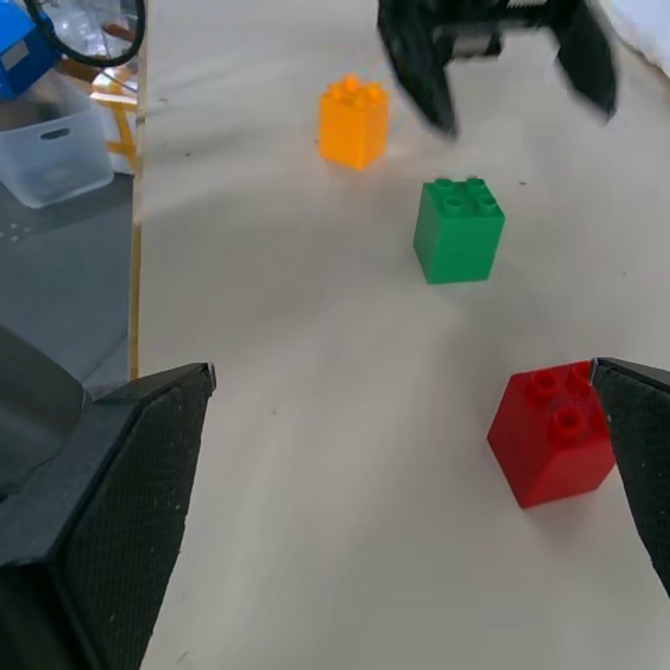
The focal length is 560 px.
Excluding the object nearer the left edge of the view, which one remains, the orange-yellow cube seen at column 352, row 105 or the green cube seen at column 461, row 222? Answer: the green cube
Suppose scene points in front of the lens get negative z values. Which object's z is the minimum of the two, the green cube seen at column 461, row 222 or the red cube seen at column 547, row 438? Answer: the green cube
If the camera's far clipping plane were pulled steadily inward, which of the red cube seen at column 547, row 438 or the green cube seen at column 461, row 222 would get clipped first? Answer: the green cube
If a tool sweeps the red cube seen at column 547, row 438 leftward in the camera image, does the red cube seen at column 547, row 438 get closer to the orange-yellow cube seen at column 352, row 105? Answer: yes
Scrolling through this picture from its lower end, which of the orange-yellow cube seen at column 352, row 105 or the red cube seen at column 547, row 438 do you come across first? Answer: the red cube
